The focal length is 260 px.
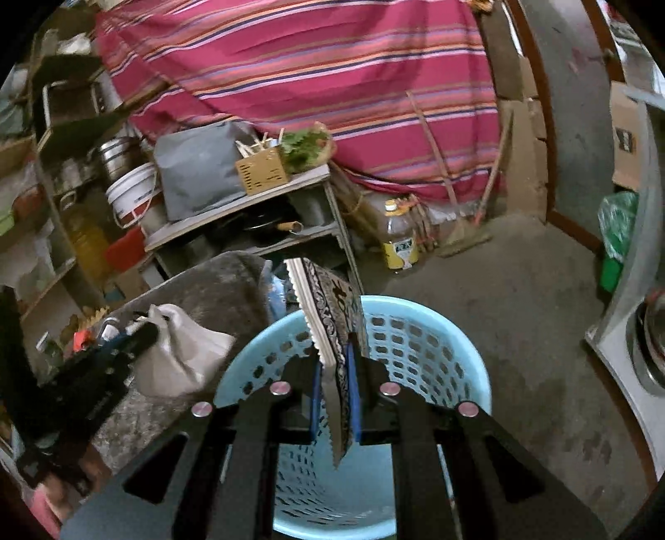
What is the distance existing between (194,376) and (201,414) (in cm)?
12.9

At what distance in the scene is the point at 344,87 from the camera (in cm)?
91.3

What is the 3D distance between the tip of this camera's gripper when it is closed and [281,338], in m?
0.17

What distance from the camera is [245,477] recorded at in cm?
4.0

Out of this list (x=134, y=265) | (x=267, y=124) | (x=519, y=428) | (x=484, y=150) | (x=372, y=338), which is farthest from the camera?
(x=484, y=150)

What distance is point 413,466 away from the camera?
0.04 metres

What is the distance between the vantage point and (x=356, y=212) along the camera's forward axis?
3.555ft

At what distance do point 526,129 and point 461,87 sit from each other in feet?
1.44

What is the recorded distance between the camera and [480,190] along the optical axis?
46.51 inches

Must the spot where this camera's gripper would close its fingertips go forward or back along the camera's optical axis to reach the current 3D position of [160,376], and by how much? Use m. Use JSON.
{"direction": "forward", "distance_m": 0.028}

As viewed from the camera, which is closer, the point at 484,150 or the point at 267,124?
the point at 267,124

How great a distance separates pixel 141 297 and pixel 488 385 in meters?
0.72

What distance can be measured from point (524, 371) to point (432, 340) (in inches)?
24.66

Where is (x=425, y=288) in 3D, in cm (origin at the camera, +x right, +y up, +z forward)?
(37.6, -6.6, 100.8)

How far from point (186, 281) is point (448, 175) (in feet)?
4.00

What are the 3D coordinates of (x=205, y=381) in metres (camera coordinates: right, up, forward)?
(-0.100, -0.085, 0.169)

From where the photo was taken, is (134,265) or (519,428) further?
(134,265)

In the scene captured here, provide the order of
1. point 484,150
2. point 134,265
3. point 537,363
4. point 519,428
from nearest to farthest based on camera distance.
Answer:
point 519,428, point 537,363, point 134,265, point 484,150

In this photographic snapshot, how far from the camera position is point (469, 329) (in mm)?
777

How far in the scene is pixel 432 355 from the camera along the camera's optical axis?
0.25 metres

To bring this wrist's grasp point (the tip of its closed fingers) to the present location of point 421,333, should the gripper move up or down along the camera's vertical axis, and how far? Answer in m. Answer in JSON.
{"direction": "down", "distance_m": 0.028}

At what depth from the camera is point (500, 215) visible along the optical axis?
125.0 cm

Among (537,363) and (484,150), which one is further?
(484,150)

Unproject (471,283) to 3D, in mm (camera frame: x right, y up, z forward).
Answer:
(564, -44, 946)

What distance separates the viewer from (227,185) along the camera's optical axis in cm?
81.6

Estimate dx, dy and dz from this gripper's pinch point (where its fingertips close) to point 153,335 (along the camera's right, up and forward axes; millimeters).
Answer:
(-148, -15, 37)

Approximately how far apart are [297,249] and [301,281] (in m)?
0.99
